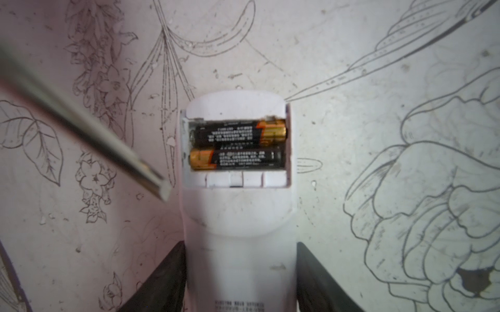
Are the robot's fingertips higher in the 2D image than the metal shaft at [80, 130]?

no

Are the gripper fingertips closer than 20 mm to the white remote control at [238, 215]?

no

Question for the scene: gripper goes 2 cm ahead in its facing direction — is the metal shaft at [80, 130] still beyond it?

yes

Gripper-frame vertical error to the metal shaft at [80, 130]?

up: 5.1 cm

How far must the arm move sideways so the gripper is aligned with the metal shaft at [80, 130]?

left: 9.6 cm

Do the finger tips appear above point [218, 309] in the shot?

yes

